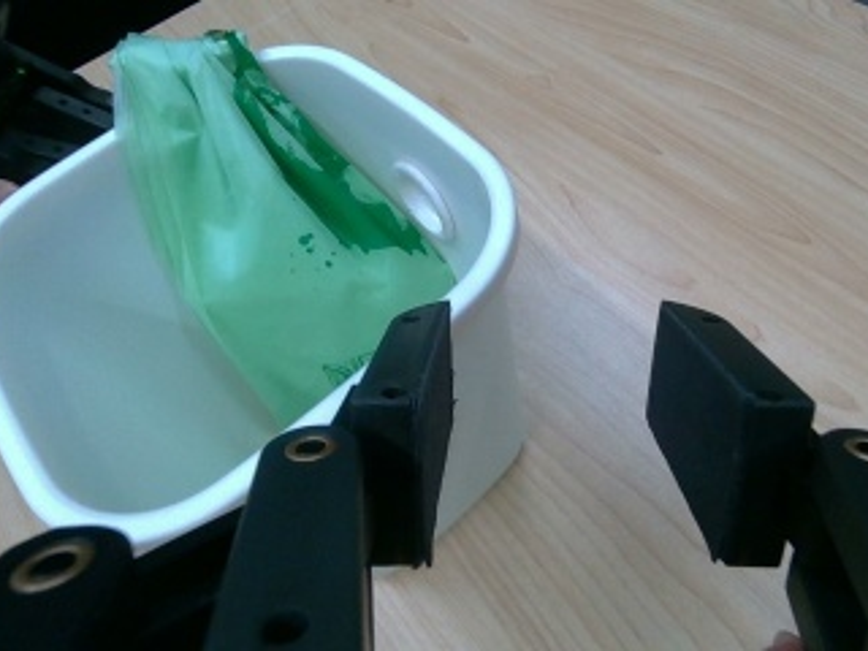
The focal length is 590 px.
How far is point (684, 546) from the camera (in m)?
0.241
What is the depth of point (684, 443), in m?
0.089
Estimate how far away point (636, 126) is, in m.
0.362
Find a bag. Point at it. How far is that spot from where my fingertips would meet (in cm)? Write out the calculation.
Where the fingertips would meet: at (542, 359), depth ≈ 11.2 cm
Bag: at (259, 259), depth ≈ 17.5 cm
Forward = object depth - fingertip depth = 17.5 - 11.2 = 6.3 cm
Right of the fingertips ≈ -7.9 cm
Down from the fingertips ≈ -2.6 cm
Straight-line distance = √(forward² + right² + down²) = √(6.3² + (-7.9)² + (-2.6)²) = 10.4 cm
